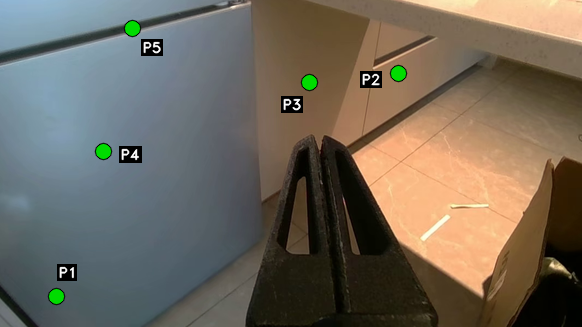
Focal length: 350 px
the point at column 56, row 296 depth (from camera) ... 69.7 cm.
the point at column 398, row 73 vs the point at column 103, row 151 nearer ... The point at column 103, row 151.
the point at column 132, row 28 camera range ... 56.1 cm.
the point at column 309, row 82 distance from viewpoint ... 103.2 cm.
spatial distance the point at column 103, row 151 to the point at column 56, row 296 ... 32.7 cm.
